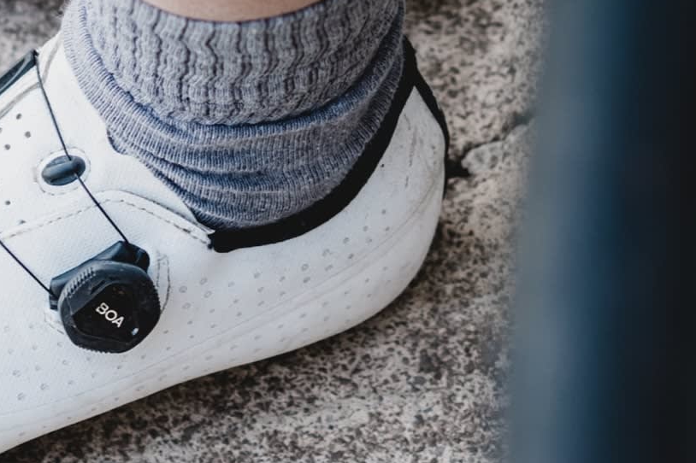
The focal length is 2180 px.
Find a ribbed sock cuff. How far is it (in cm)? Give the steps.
Pixel: (242, 88)
Endpoints: (83, 88), (398, 81)
Span in the image = sqrt((398 - 83)^2 + (88 - 81)^2) = 315 px
Actual span ≈ 8.3 cm
Depth = focal length * actual span / span in the image = 2180 * 8.3 / 315 = 57.4 cm
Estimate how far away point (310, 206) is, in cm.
61.8
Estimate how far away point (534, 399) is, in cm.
34.3
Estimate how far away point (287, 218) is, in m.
0.617
